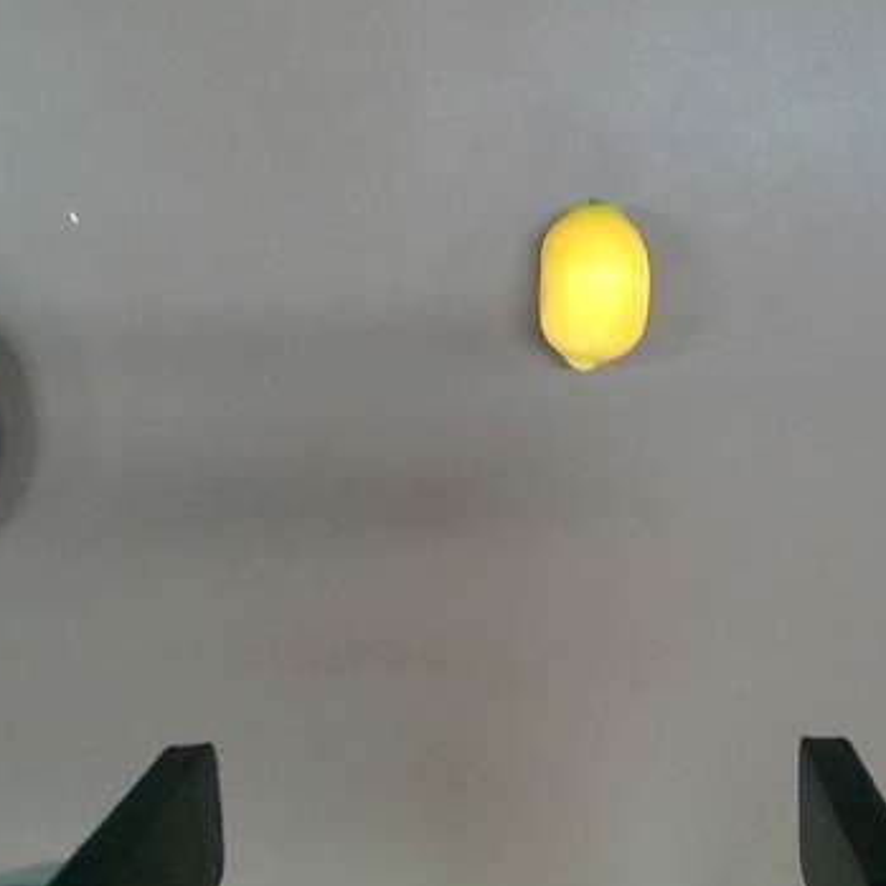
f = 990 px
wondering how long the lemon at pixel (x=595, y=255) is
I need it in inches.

It's 3.5 inches long.

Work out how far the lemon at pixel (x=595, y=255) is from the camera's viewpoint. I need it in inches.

The camera is 20.1 inches from the lemon at pixel (x=595, y=255).

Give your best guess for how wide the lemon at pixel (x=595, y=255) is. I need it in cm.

Roughly 5.6 centimeters.

